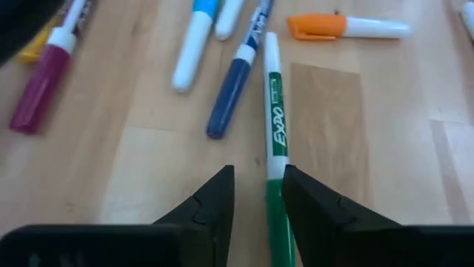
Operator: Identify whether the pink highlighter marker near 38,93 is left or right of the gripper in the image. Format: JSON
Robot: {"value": "left"}
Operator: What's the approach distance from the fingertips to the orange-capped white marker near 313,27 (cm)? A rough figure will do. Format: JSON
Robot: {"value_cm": 7}
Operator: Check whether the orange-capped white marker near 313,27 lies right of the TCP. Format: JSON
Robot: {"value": true}
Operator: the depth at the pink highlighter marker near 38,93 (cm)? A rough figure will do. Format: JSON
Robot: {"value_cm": 11}
